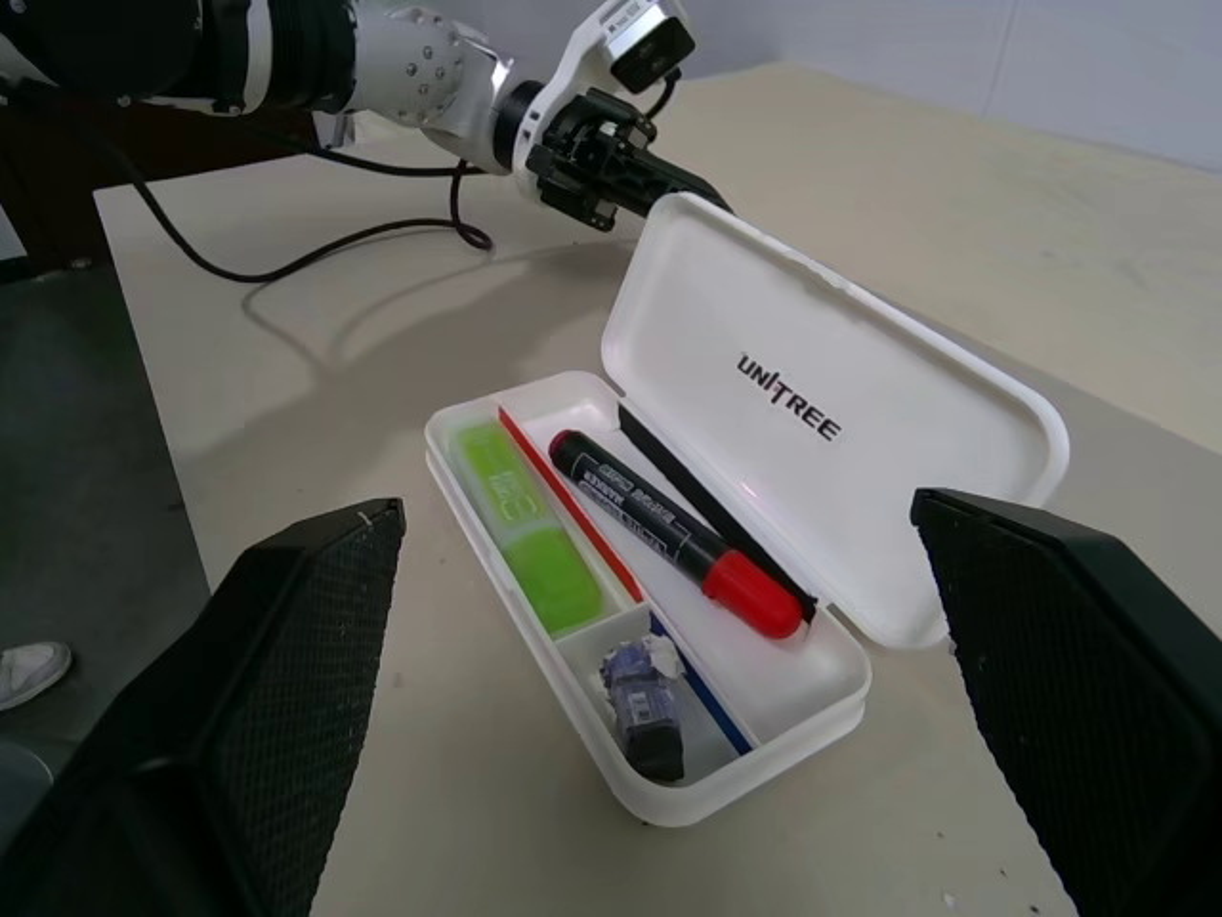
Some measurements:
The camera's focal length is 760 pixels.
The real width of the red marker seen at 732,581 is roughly 17 mm.
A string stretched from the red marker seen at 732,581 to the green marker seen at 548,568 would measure 64 mm.
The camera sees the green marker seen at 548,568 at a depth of 266 mm.
